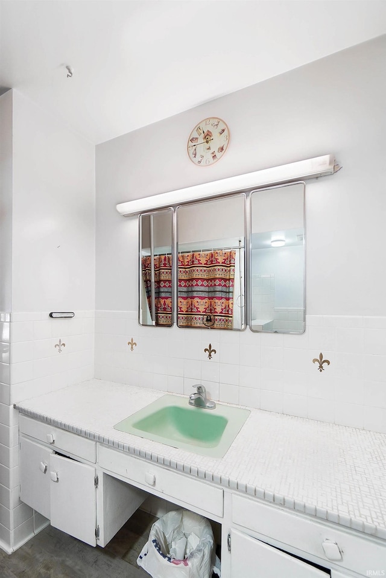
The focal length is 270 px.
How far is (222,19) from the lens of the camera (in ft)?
3.75

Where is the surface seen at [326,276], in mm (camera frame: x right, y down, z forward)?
(648, -60, 1319)

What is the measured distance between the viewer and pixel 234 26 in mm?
1176

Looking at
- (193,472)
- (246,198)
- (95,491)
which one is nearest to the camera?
(193,472)

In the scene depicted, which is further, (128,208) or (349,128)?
(128,208)

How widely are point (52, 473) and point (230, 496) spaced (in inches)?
37.6

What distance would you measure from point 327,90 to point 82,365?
7.17 ft

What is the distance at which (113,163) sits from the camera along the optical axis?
2000 millimetres

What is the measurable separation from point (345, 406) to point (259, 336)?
50 centimetres

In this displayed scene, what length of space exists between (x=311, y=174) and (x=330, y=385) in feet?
3.30

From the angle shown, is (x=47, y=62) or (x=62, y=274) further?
(x=62, y=274)

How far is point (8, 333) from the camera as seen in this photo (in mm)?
1519

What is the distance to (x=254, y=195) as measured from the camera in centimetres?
149

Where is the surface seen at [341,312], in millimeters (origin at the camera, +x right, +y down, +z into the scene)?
(702, 110, 1285)

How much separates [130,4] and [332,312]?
1564mm

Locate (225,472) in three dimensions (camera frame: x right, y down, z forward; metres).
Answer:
(0.11, 0.63, 0.94)

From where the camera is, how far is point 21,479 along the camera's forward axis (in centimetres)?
151

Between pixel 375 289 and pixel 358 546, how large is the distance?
925 millimetres

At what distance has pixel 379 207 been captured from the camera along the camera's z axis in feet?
4.00

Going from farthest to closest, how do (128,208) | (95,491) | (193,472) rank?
1. (128,208)
2. (95,491)
3. (193,472)

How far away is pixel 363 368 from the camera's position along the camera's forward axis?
123cm

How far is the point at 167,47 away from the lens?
128 cm

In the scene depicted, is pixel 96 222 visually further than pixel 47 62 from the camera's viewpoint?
Yes
